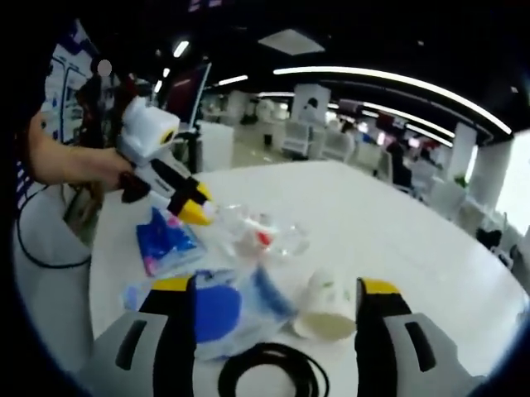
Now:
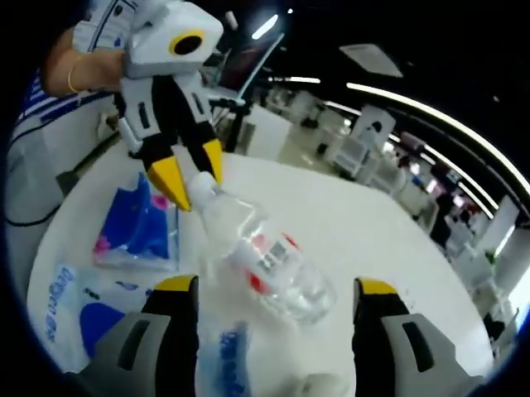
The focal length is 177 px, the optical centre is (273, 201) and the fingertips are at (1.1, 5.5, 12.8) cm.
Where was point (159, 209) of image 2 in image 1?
[172, 227]
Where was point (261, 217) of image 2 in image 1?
[246, 210]
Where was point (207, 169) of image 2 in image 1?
[205, 199]
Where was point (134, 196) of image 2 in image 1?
[153, 225]
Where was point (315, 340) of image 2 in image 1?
[309, 261]
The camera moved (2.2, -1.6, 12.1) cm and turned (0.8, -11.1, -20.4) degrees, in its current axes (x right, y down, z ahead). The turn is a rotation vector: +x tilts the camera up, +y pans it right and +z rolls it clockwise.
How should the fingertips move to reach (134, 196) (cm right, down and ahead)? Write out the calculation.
Match in image 1: (153, 225)
Lens distortion: too large to triangulate
Depth by eye: about 18.7 cm
Right of the camera: about -19.1 cm
Down from the camera: about -0.7 cm
From the fingertips = (right, down, depth) - fingertips = (-19.1, -0.7, 18.7) - (1.1, 5.5, 12.8) = (-20.2, -6.2, 5.9) cm
Between the fingers? no
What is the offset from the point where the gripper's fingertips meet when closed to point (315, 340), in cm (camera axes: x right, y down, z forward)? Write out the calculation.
Match in image 1: (309, 261)
Lens distortion: too large to triangulate
Depth by eye: about 14.2 cm
Right of the camera: about 4.6 cm
Down from the camera: about 15.0 cm
From the fingertips = (right, down, depth) - fingertips = (4.6, 15.0, 14.2) - (1.1, 5.5, 12.8) = (3.5, 9.5, 1.4) cm
Between the fingers? no
